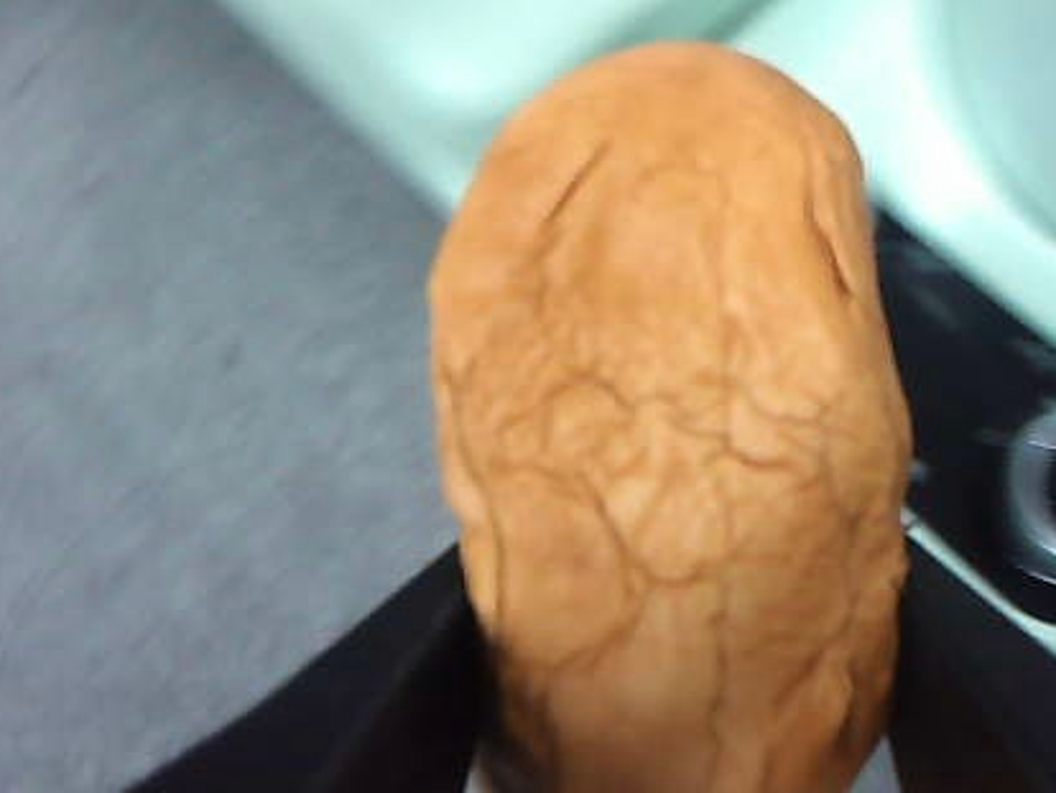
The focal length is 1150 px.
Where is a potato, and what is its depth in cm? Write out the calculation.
Location: (669, 404)
Endpoints: (454, 507), (910, 448)
Apparent size = sqrt((910 - 454)**2 + (507 - 448)**2) = 460 px
Physical size ~ 4.5 cm
Depth = focal length * physical size / apparent size = 1150 * 4.5 / 460 = 11.2 cm
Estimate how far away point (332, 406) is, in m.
0.309
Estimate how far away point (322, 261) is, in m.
0.323
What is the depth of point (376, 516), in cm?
29.9
